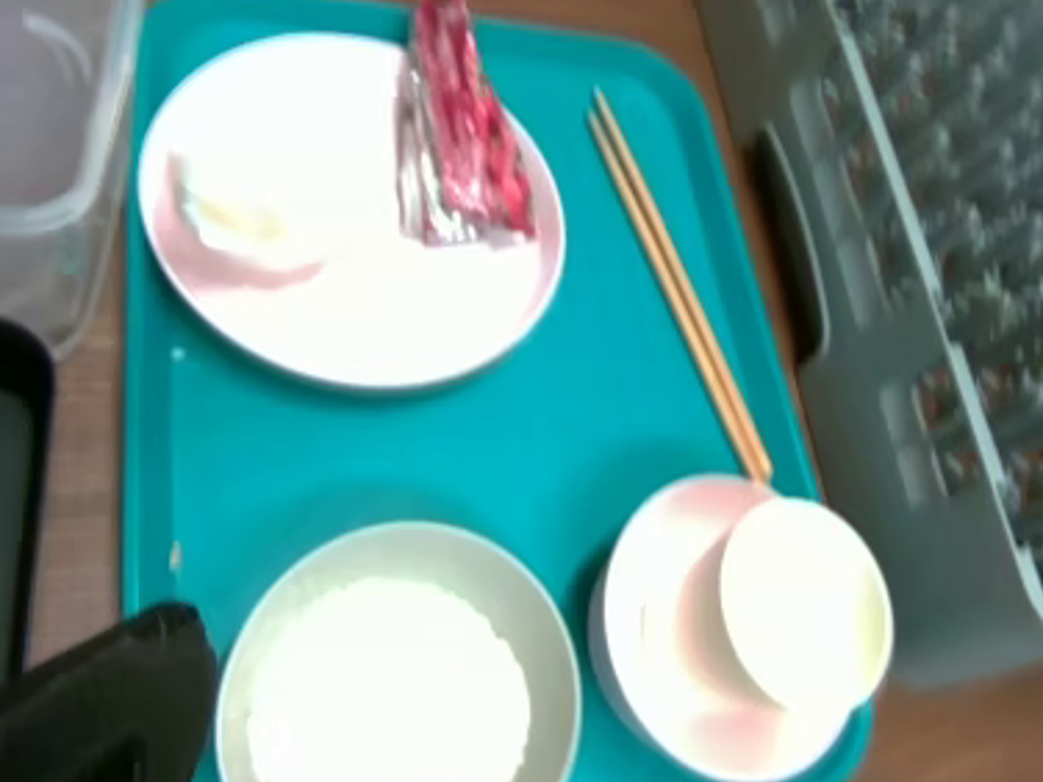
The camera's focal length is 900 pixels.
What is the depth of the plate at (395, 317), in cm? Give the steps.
Real span ≈ 18.5 cm
Opposite edges: (164, 101), (532, 328)
Apparent span = sqrt((532 - 164)^2 + (328 - 101)^2) = 432 px
Distance = focal length * real span / apparent span = 900 * 18.5 / 432 = 38.5 cm
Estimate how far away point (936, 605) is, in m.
0.417
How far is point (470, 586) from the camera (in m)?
0.348
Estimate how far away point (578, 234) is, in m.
0.477
